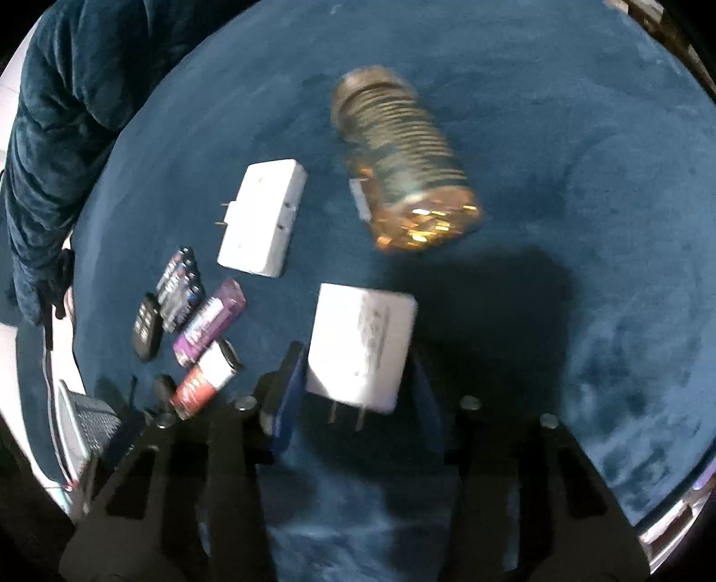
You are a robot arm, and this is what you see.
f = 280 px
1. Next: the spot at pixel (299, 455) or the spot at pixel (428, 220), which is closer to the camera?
The spot at pixel (428, 220).
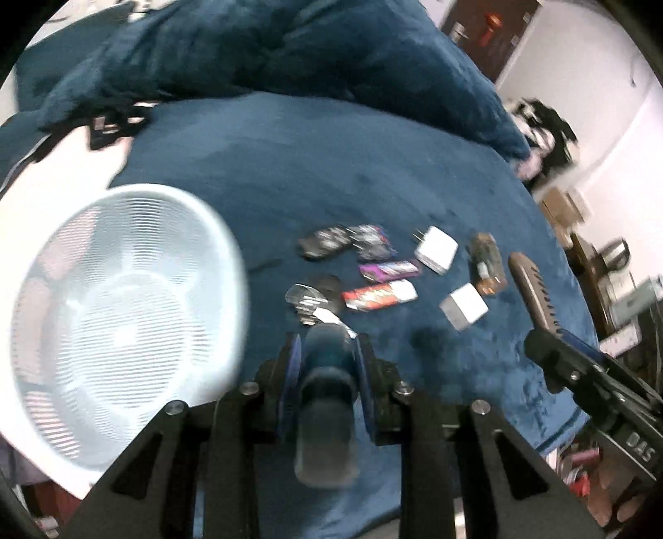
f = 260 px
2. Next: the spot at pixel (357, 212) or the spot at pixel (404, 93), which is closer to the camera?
The spot at pixel (357, 212).
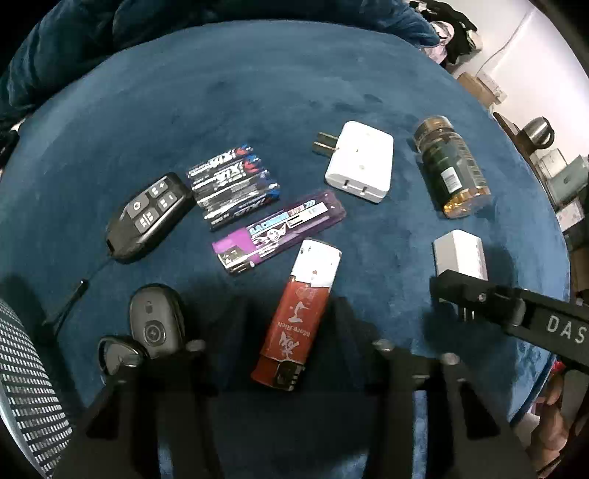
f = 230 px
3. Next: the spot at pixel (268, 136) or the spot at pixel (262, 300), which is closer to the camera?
The spot at pixel (262, 300).
